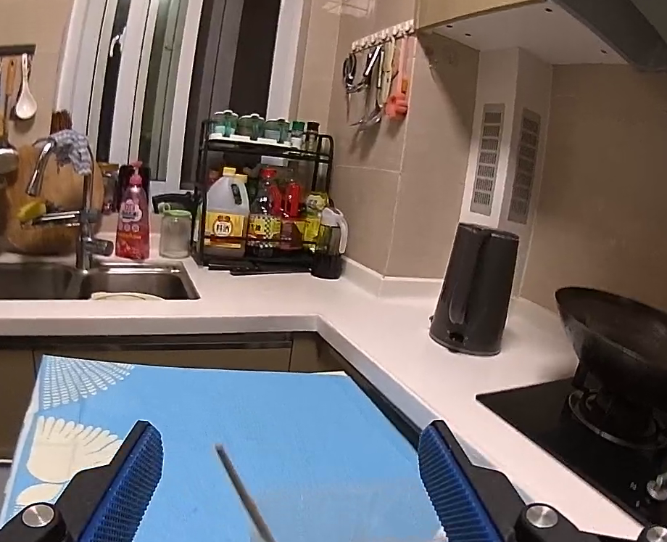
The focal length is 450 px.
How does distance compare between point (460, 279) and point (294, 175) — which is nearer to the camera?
point (460, 279)

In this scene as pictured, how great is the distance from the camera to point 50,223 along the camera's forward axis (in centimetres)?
99.3

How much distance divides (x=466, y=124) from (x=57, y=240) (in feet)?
3.847

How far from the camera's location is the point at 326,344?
0.933m

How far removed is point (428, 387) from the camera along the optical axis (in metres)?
0.673

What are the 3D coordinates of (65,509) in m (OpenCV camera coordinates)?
(-0.053, 0.047, 0.068)

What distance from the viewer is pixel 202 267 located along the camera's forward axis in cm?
121.1

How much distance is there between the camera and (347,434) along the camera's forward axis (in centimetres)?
59.5

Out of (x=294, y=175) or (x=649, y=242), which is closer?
(x=649, y=242)

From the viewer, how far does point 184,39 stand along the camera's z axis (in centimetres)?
128.4

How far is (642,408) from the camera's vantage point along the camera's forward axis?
0.560 m

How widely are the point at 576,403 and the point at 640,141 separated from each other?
0.627 metres

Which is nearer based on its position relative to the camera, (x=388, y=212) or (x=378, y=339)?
(x=378, y=339)

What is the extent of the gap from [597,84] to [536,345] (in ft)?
2.208

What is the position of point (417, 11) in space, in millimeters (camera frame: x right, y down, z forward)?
(223, -651, 975)

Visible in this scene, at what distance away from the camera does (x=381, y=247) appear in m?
1.151

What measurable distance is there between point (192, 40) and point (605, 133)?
1.257 metres

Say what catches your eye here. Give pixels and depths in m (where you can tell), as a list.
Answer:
- single wooden chopstick [249, 506]
- sink [67, 281]: 1.024 m
- bottle rack [266, 210]: 1.280 m
- blue mat [293, 419]: 0.611 m
